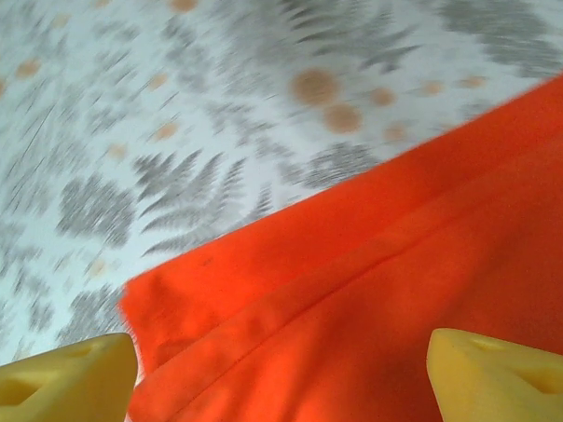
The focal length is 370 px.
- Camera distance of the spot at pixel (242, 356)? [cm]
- It's about 20.2 cm away.
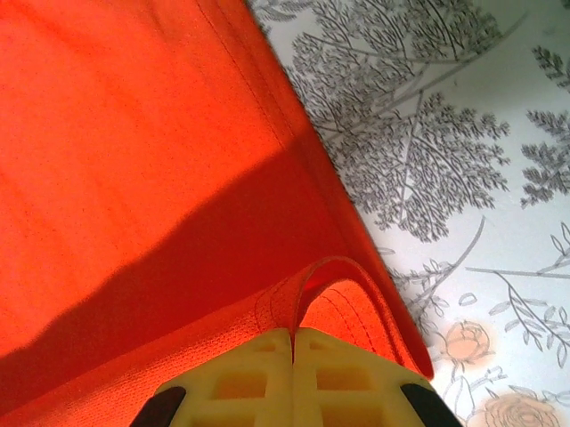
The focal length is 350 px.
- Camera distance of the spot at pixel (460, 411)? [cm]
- It's about 15.4 cm away.
